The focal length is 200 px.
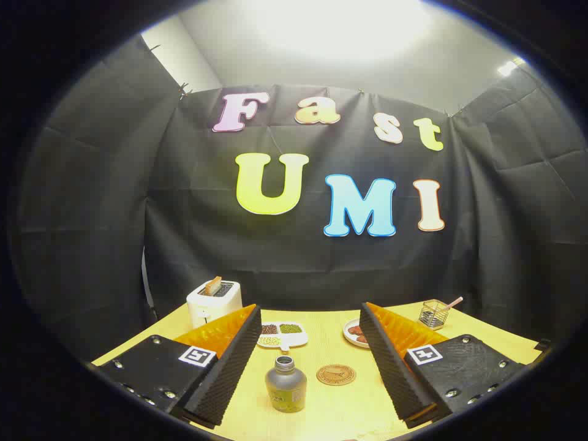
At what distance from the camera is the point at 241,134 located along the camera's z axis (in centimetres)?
82.5

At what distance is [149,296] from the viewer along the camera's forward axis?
745 mm

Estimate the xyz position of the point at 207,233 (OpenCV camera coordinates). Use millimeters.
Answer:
(-354, 58, 766)

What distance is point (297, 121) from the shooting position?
2.754 feet

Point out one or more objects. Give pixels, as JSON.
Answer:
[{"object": "bottle", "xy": [285, 384]}]

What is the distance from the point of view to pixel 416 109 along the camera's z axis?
883 millimetres

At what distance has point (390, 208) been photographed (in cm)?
79.1

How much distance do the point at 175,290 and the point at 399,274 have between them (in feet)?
3.265

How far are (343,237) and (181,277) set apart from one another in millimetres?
714

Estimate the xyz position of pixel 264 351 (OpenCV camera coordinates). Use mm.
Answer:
(-85, 380, 403)

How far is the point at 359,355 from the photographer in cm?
37.6

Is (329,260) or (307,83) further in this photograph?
(307,83)

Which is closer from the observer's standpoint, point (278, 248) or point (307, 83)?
point (278, 248)

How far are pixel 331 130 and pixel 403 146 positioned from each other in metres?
0.379

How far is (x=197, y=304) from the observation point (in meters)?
0.422

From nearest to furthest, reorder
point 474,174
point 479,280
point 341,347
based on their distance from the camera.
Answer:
point 341,347, point 479,280, point 474,174

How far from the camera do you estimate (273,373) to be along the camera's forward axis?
0.197 m

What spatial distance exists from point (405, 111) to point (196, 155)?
1.160 m
